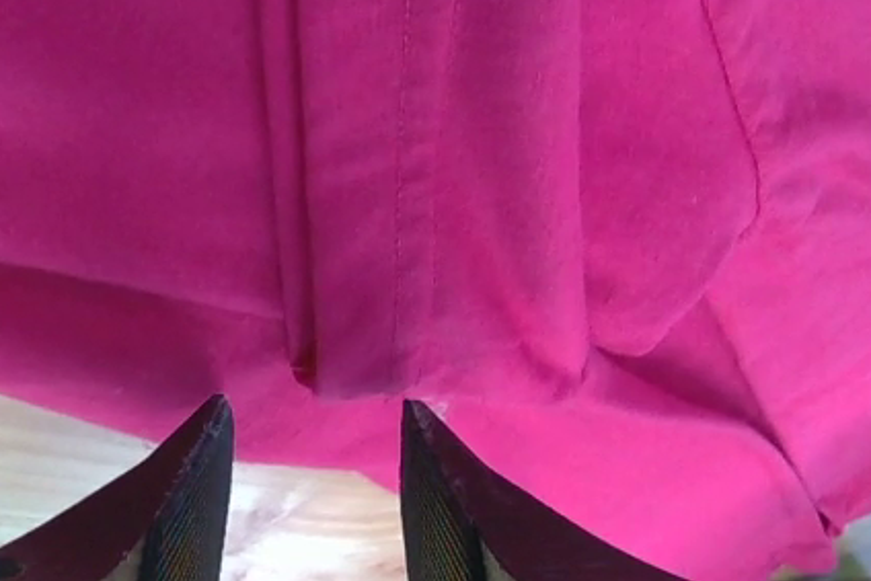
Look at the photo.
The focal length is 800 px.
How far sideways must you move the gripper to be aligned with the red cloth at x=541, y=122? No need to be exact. Right: 0.04 meters
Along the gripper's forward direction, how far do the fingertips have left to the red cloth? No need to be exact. 0.04 meters
